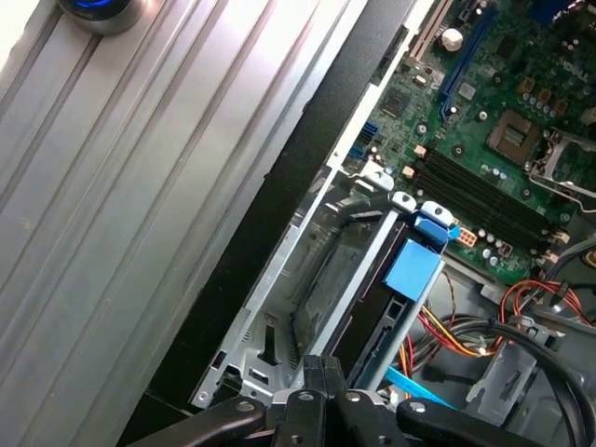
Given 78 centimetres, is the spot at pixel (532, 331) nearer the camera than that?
Yes
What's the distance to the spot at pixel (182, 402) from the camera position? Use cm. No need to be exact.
It's 16 centimetres away.
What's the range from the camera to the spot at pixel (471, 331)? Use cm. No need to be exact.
Roughly 29 centimetres.
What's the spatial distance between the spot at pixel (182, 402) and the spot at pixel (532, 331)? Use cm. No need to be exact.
Straight line: 30 centimetres.
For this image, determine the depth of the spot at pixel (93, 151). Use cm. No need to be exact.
About 33 centimetres.
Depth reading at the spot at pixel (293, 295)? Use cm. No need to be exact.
I'd say 34 centimetres.
